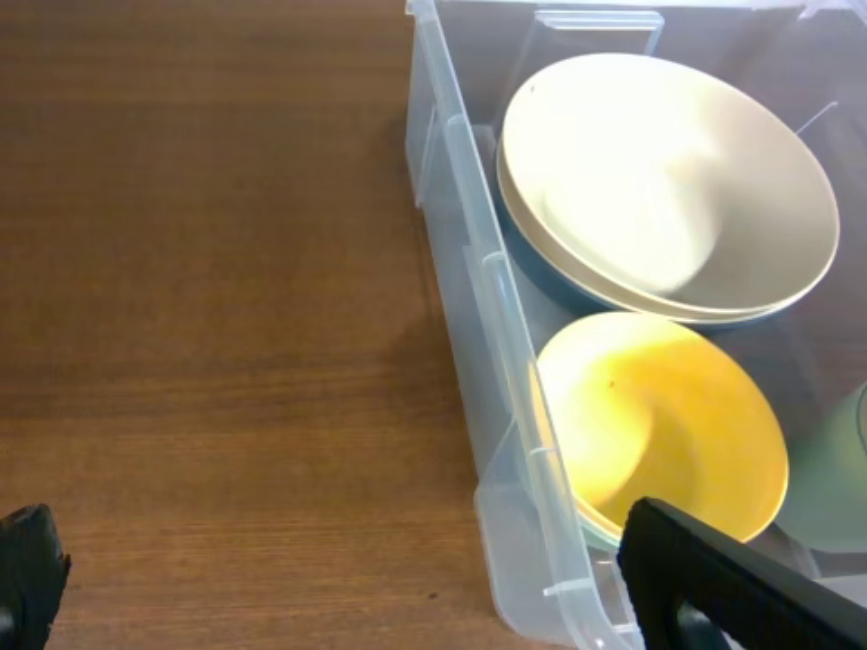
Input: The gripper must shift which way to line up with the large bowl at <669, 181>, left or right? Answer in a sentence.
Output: To center on the large bowl at <669, 181>, the arm must translate right.
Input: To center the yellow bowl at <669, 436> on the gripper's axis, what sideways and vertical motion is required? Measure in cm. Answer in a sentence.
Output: The alignment correction needed for the yellow bowl at <669, 436> in gripper coordinates is 17.8 cm to the right and 12.5 cm down.
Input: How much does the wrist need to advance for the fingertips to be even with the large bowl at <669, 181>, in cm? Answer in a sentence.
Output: Depth-wise, along the approach, the large bowl at <669, 181> lies in front of the fingers by 34.5 cm.
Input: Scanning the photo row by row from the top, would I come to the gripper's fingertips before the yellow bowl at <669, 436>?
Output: No.
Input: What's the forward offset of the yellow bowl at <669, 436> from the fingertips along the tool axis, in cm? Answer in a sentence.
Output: The gripper's remaining advance to be level with the yellow bowl at <669, 436> is 19.4 cm.
